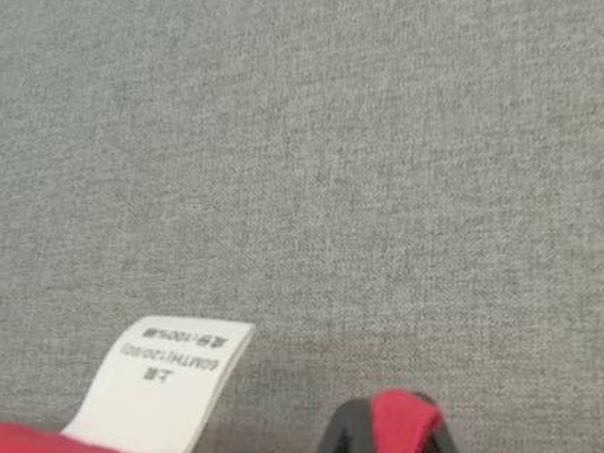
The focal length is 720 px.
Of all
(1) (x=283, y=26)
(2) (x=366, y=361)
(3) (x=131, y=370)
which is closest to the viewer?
(3) (x=131, y=370)

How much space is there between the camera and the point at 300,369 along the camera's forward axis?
6.61 inches

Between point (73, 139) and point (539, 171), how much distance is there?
0.15 metres

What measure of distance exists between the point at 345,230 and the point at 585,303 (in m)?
0.06

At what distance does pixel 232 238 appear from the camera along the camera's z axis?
0.19 m

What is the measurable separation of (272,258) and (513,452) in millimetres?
77

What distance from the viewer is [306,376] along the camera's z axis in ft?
0.55

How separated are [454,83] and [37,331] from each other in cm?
13.5

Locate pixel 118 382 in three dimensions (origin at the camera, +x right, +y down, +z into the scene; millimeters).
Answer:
(-32, 28, 127)

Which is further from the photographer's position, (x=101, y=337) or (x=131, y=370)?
(x=101, y=337)

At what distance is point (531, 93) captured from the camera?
0.17 metres

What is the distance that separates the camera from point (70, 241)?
0.22 metres

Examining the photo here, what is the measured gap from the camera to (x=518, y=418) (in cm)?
14.2

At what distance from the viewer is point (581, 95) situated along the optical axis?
16.5 cm

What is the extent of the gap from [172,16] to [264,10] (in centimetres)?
3.6

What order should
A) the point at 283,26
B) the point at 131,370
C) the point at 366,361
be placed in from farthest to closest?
the point at 283,26 > the point at 366,361 > the point at 131,370

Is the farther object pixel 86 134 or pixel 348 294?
pixel 86 134

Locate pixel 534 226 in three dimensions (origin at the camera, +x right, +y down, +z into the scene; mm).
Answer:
(52, 0, 156)

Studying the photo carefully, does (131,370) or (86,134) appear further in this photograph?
(86,134)

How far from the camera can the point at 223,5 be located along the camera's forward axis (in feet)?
0.77

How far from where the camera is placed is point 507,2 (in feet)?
0.61

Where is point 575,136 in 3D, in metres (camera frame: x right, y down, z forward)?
(0.062, -0.021, 0.161)

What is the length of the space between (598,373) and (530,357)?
14 mm
